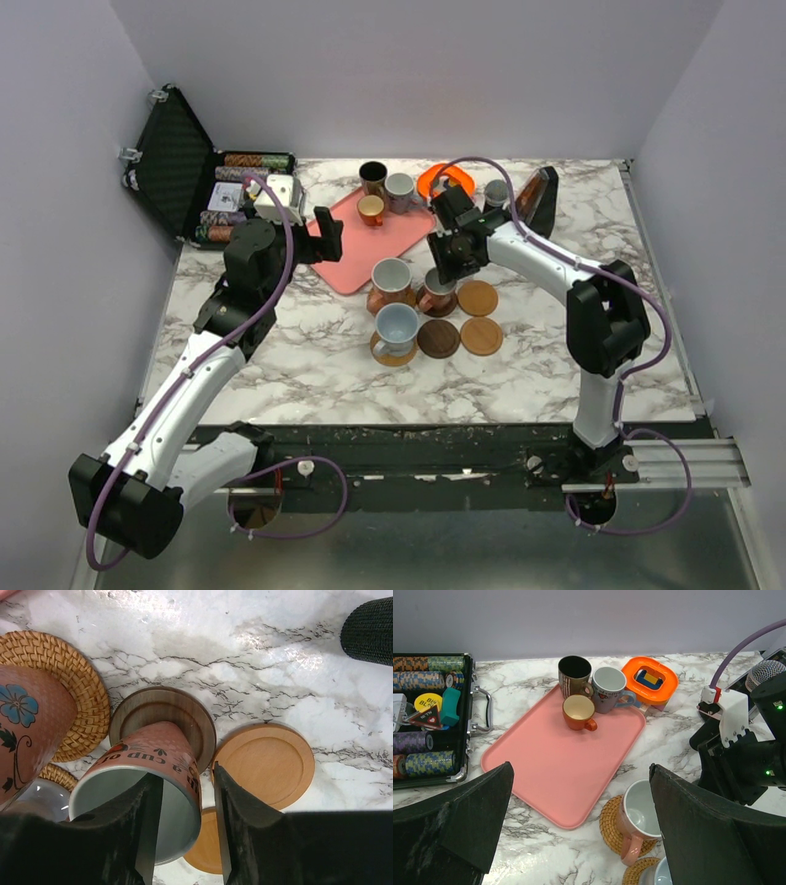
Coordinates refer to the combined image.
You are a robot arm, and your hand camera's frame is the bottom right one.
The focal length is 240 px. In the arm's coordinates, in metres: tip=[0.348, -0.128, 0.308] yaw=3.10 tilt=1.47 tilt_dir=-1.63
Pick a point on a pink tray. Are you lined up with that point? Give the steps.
Pink tray: pixel (547, 768)
Going straight down, the gripper lands at: (559, 851)
Error right in the image ≈ -0.034 m
Error up in the image ≈ 0.143 m
Image right, in the arm's axes = (cos(yaw), sin(yaw)) = (cos(3.10), sin(3.10)) = (-0.999, 0.042)
Image up, in the arm's axes = (-sin(yaw), cos(yaw)) = (-0.042, -0.999)
Move = error right · image right + error up · image up = -0.034 · (-0.999, 0.042) + 0.143 · (-0.042, -0.999) = (0.028, -0.144) m
New position = tip + move = (0.348, -0.128) + (0.028, -0.144) = (0.376, -0.272) m
Distance to move = √(0.028² + (-0.144)²) = 0.147 m
Lined up (within 0.02 m)? 0.147 ≥ 0.02, so no
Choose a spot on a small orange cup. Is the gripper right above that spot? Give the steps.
Small orange cup: pixel (577, 712)
Going straight down, the gripper lands at: (559, 851)
Error right in the image ≈ 0.014 m
Error up in the image ≈ 0.238 m
Image right, in the arm's axes = (cos(yaw), sin(yaw)) = (cos(3.10), sin(3.10)) = (-0.999, 0.042)
Image up, in the arm's axes = (-sin(yaw), cos(yaw)) = (-0.042, -0.999)
Move = error right · image right + error up · image up = 0.014 · (-0.999, 0.042) + 0.238 · (-0.042, -0.999) = (-0.024, -0.237) m
New position = tip + move = (0.348, -0.128) + (-0.024, -0.237) = (0.324, -0.365) m
Distance to move = √((-0.024)² + (-0.237)²) = 0.238 m
Lined up (within 0.02 m)? 0.238 ≥ 0.02, so no
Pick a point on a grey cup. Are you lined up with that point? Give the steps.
Grey cup: pixel (608, 688)
Going straight down, the gripper lands at: (559, 851)
Error right in the image ≈ 0.073 m
Error up in the image ≈ 0.294 m
Image right, in the arm's axes = (cos(yaw), sin(yaw)) = (cos(3.10), sin(3.10)) = (-0.999, 0.042)
Image up, in the arm's axes = (-sin(yaw), cos(yaw)) = (-0.042, -0.999)
Move = error right · image right + error up · image up = 0.073 · (-0.999, 0.042) + 0.294 · (-0.042, -0.999) = (-0.085, -0.291) m
New position = tip + move = (0.348, -0.128) + (-0.085, -0.291) = (0.263, -0.419) m
Distance to move = √((-0.085)² + (-0.291)²) = 0.303 m
Lined up (within 0.02 m)? 0.303 ≥ 0.02, so no
